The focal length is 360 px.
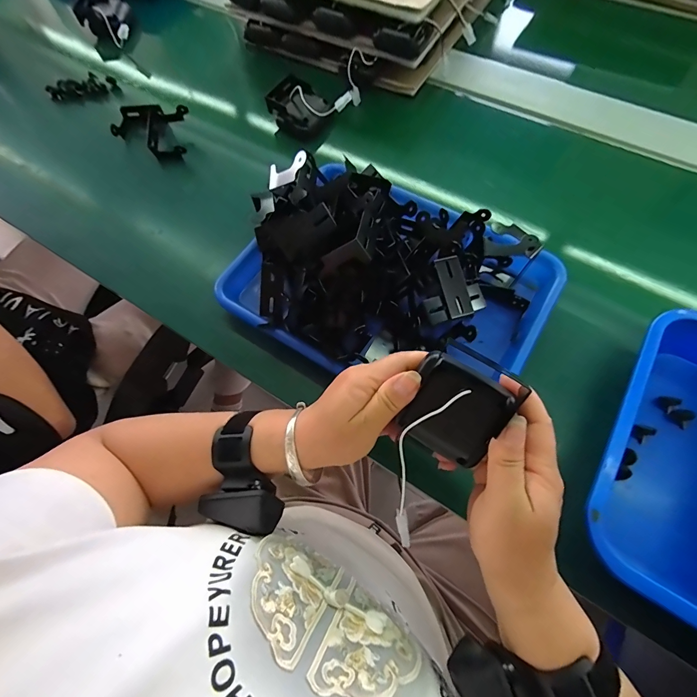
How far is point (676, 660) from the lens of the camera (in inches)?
25.47

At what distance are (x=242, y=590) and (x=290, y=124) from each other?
578mm

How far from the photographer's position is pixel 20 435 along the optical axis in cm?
39.6

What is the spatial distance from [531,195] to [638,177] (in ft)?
0.729

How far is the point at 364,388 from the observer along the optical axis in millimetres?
257

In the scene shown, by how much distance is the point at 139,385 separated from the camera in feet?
2.016

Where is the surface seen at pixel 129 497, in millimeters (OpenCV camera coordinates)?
(-182, 124, 300)

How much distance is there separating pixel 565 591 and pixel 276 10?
0.805 metres

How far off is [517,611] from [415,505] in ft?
1.502

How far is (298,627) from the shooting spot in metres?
0.229

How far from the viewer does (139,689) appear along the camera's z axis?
0.162m

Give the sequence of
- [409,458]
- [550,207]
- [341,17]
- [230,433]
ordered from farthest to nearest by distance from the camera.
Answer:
1. [550,207]
2. [341,17]
3. [409,458]
4. [230,433]

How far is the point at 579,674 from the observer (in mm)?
210

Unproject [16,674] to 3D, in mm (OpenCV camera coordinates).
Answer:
(-135, 133, 147)

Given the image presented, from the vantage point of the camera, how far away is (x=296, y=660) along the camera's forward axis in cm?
21.3

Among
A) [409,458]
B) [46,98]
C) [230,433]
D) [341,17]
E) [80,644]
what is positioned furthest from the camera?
[46,98]

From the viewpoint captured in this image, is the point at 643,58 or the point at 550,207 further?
the point at 550,207

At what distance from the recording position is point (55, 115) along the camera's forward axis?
2.089ft

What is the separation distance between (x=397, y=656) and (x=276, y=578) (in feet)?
0.304

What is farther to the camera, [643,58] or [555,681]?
[643,58]

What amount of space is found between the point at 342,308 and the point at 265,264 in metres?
0.105

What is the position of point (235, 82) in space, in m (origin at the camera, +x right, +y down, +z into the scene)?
(-0.333, -0.781, 1.058)

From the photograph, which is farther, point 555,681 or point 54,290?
point 54,290
